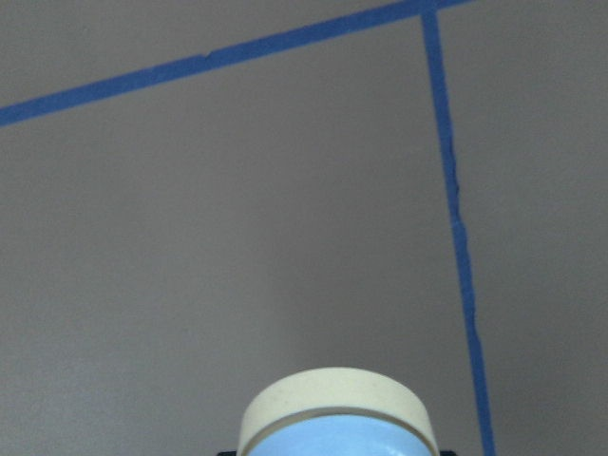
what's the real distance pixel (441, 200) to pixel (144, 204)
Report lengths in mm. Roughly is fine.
193 mm
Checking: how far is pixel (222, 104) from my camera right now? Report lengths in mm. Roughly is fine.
266 mm
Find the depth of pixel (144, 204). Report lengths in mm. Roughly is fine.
279 mm
